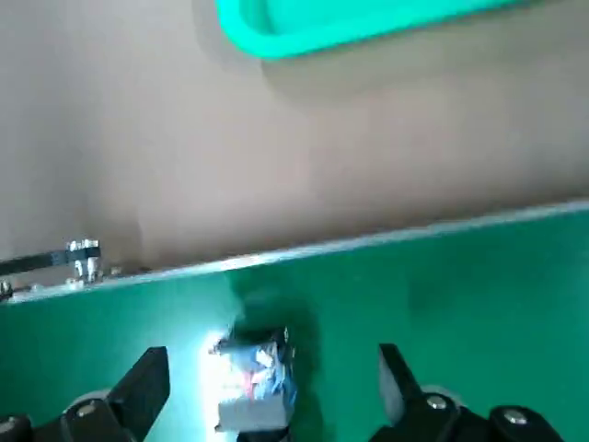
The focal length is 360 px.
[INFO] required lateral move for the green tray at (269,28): left
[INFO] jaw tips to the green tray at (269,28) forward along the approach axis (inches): 4.4
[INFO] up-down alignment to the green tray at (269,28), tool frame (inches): 7.0 up
